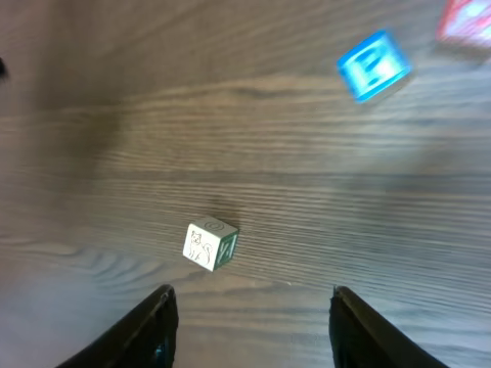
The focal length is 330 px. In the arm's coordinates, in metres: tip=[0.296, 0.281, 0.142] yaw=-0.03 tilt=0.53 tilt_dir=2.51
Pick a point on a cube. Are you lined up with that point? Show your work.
Cube: pixel (210, 243)
Where the gripper would land: (350, 205)
Error right in the image ≈ -0.099 m
Error up in the image ≈ -0.033 m
Image right, in the arm's axes = (cos(yaw), sin(yaw)) = (cos(-0.03), sin(-0.03)) = (1.000, -0.030)
Image up, in the arm's axes = (-sin(yaw), cos(yaw)) = (0.030, 1.000)
Move = error right · image right + error up · image up = -0.099 · (1.000, -0.030) + (-0.033) · (0.030, 1.000) = (-0.100, -0.030) m
New position = tip + move = (0.296, 0.281) + (-0.100, -0.030) = (0.196, 0.251) m
Length of the move = √((-0.100)² + (-0.030)²) = 0.104 m
Lined up (within 0.02 m)? 0.104 ≥ 0.02, so no
